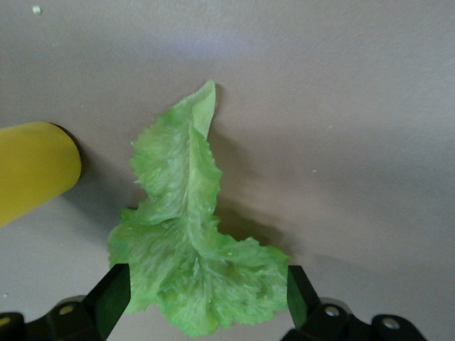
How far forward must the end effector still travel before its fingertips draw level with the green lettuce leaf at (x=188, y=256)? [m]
0.010 meters
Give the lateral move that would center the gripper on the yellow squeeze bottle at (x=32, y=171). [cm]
9.2 centimeters to the left
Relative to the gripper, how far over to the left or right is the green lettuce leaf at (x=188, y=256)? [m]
0.015 meters to the left
